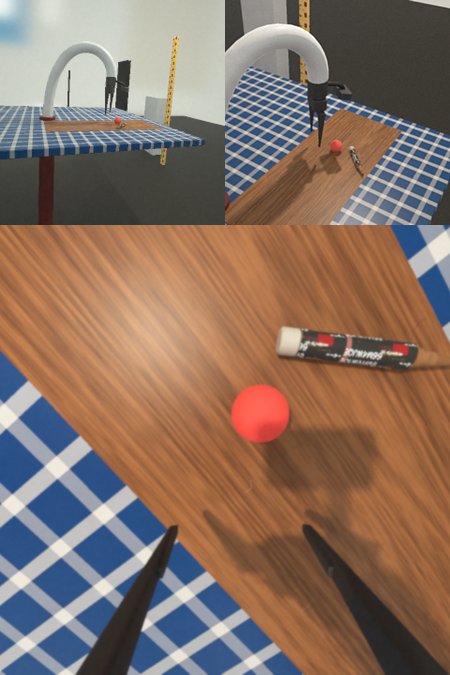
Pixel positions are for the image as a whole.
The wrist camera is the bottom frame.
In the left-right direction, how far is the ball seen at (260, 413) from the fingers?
right 1.2 cm
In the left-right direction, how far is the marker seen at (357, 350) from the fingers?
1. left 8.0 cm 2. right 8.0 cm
2
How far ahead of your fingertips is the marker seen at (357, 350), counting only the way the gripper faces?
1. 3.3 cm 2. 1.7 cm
1
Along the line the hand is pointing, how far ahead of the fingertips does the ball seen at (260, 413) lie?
1.3 cm
